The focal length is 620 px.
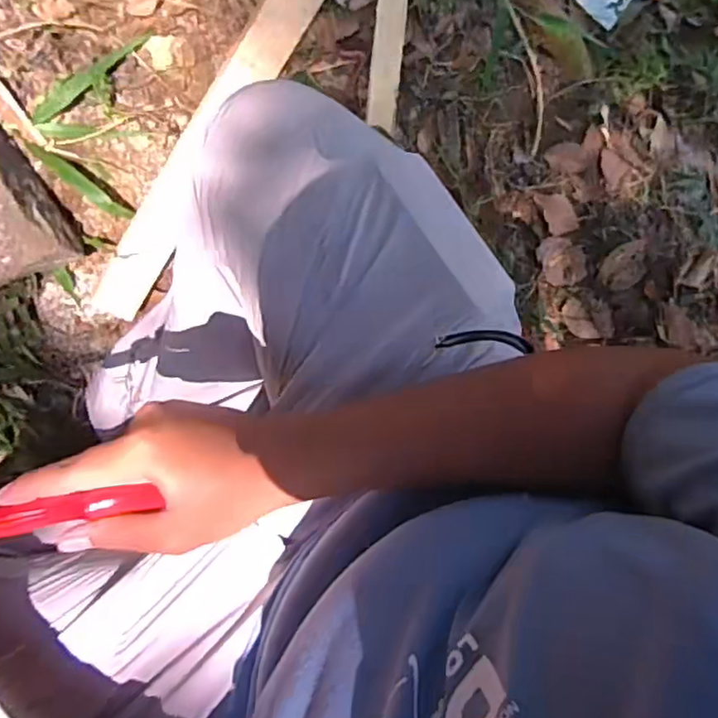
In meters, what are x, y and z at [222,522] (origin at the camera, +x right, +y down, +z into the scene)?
(-0.080, 0.096, 0.392)

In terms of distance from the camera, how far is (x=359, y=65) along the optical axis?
2.303ft

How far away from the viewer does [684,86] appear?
1018mm

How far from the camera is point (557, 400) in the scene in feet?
1.228

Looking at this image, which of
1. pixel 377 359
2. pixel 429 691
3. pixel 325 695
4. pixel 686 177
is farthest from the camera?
pixel 686 177

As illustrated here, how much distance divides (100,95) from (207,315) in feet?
0.826

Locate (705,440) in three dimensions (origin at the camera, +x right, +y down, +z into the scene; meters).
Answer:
(0.163, 0.037, 0.285)

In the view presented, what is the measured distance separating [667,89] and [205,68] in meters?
0.815

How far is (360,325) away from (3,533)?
26.9 centimetres

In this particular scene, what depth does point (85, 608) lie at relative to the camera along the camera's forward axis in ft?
1.734

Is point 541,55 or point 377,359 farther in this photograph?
point 541,55

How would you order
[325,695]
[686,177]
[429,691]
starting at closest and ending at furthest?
[429,691]
[325,695]
[686,177]

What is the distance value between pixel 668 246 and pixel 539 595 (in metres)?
0.860

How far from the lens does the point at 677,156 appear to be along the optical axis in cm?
98.8

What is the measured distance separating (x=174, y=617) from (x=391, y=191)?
379 millimetres

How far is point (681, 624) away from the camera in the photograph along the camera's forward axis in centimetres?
21.4

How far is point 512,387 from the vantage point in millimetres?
385

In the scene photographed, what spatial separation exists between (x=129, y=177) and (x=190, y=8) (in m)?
0.188

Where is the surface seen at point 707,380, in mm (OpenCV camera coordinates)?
(191, 11, 330)

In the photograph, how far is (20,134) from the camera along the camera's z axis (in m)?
0.625

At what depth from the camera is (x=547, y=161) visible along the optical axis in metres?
0.926

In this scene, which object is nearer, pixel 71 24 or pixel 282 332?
pixel 282 332

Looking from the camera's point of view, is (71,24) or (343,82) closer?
(71,24)
